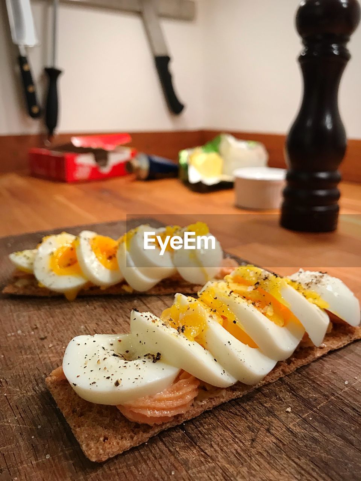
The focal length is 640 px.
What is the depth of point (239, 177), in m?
0.49
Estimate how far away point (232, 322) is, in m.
0.28
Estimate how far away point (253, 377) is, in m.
0.27
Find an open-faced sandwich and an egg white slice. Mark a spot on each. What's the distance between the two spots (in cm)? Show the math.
Open-faced sandwich: at (118, 262), depth ≈ 33.9 cm
Egg white slice: at (114, 369), depth ≈ 26.0 cm
Offset across the image ≈ 4.1 cm
Depth offset = 33.9 - 26.0 = 7.9 cm
Distance = √(offset across the image² + depth offset²) = √(4.1² + 7.9²) = 8.9 cm
